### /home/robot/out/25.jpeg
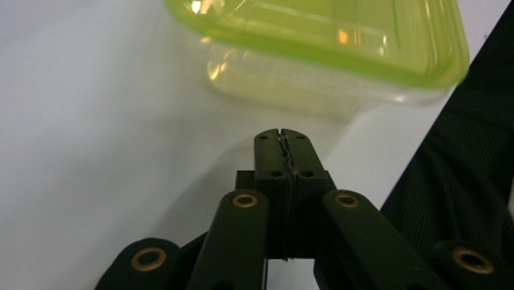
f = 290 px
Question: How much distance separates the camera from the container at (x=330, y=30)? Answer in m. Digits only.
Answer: 0.173

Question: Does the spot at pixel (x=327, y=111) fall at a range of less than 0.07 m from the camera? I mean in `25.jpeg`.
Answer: no

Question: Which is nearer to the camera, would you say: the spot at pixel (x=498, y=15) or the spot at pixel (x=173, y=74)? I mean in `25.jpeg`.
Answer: spot at pixel (x=173, y=74)

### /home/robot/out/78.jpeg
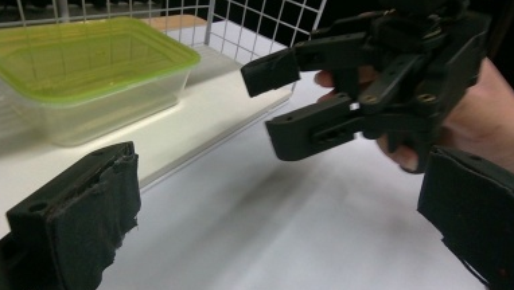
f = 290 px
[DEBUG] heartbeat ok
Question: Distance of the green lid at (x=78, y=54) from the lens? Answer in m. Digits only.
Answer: 0.281

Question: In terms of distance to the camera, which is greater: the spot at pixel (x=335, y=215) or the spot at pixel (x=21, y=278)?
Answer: spot at pixel (x=335, y=215)

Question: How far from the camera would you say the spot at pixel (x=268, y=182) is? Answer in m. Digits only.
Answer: 0.262

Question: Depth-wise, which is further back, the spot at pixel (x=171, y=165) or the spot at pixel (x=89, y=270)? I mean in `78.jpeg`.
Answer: spot at pixel (x=171, y=165)

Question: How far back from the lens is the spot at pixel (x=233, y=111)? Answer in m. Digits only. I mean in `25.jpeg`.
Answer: 0.137

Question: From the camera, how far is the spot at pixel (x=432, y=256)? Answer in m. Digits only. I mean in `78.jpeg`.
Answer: 0.245

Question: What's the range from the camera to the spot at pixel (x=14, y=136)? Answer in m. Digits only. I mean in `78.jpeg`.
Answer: 0.209

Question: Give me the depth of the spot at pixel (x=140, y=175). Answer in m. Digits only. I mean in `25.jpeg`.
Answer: 0.117

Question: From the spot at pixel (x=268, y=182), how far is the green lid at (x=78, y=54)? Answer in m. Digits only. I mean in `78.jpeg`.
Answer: 0.223

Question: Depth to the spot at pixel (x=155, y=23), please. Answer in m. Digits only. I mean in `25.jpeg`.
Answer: 0.147

